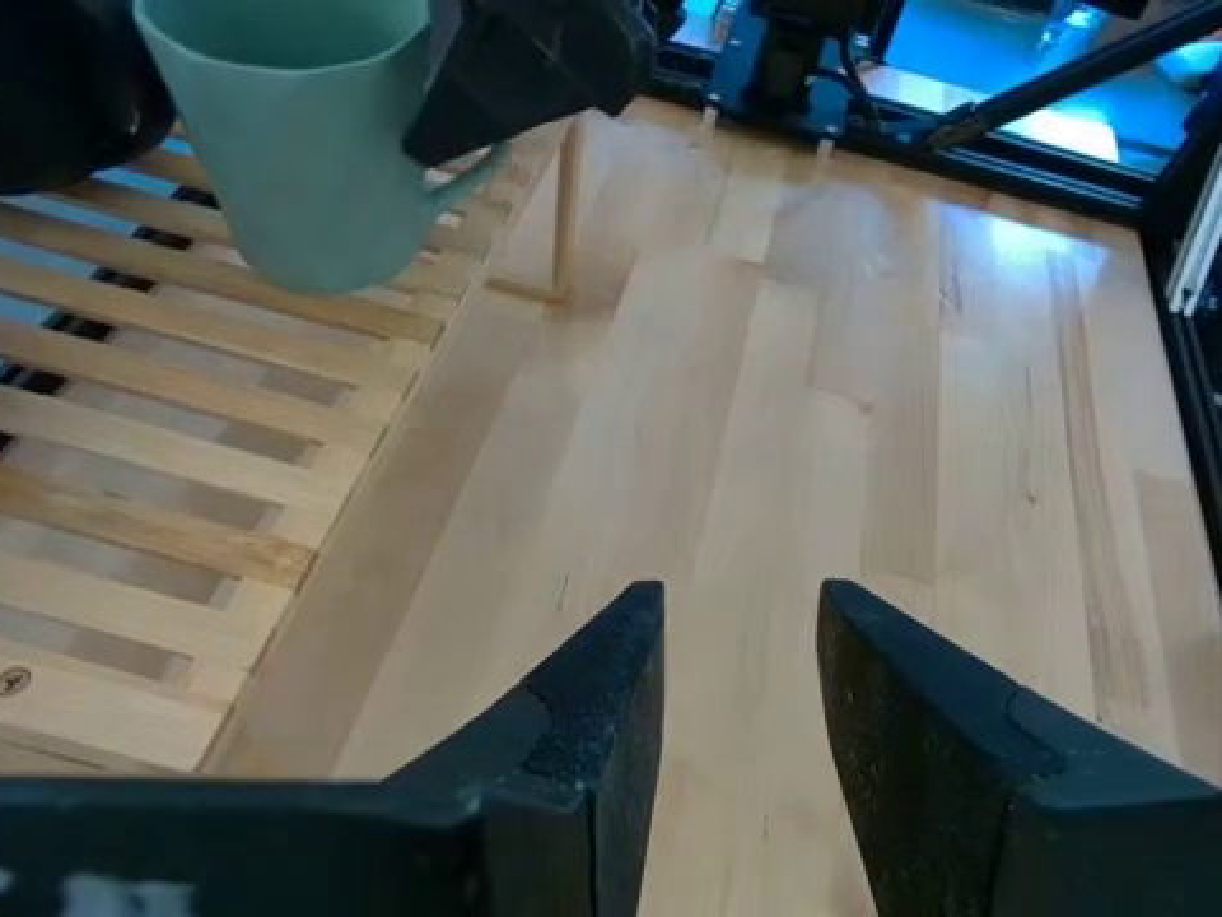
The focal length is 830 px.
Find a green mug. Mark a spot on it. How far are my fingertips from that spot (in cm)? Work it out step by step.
Where the fingertips would meet: pixel (737, 611), depth ≈ 11.0 cm
Green mug: pixel (294, 75), depth ≈ 23.9 cm
Ahead = object depth - fingertip depth = 23.9 - 11.0 = 12.9 cm
Right of the fingertips ≈ -11.8 cm
Down from the fingertips ≈ -13.4 cm
Distance = √(ahead² + right² + down²) = √(12.9² + (-11.8)² + (-13.4)²) = 22.0 cm
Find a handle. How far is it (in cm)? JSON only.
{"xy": [454, 192], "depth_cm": 29.7}
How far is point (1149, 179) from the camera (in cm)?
76.1
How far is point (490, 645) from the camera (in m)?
0.432
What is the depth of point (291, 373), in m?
0.316
